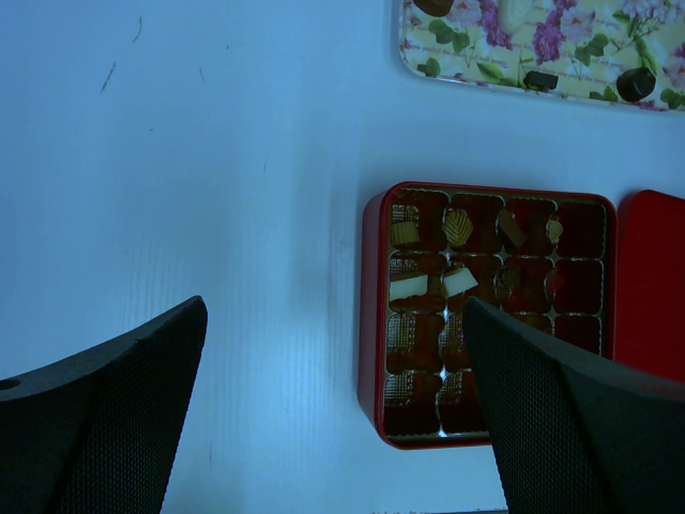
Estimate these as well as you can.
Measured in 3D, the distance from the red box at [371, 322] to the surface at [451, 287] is 7cm.
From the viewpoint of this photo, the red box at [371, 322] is 30cm away.
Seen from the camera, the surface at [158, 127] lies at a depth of 30cm.
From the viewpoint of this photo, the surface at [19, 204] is 29cm away.
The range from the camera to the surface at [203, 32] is 31cm.
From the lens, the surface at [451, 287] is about 32cm away.
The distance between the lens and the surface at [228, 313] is 31cm.
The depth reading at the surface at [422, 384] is 33cm.
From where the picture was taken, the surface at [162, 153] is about 30cm away.
